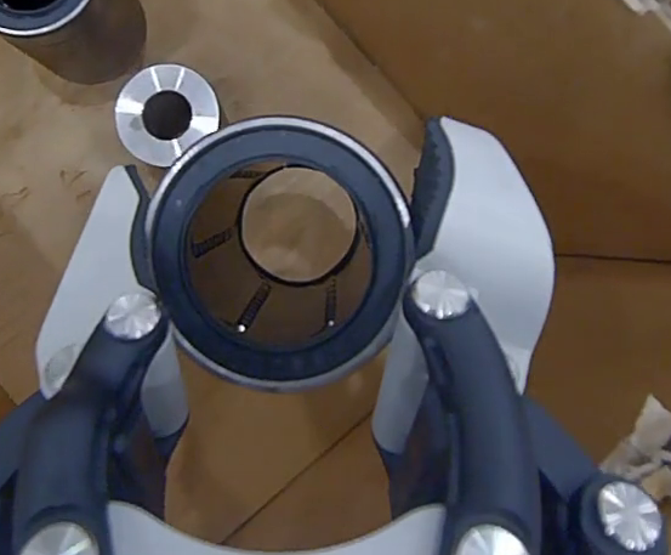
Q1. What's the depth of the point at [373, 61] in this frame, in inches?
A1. Approx. 9.8 inches.

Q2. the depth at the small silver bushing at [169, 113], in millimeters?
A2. Approx. 206 millimeters.

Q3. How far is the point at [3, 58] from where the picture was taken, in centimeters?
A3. Approx. 23.7 centimeters.

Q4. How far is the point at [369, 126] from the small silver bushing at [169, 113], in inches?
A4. Approx. 3.5 inches.

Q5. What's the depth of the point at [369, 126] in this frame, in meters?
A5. Approx. 0.252 meters.

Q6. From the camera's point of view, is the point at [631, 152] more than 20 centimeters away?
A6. No.

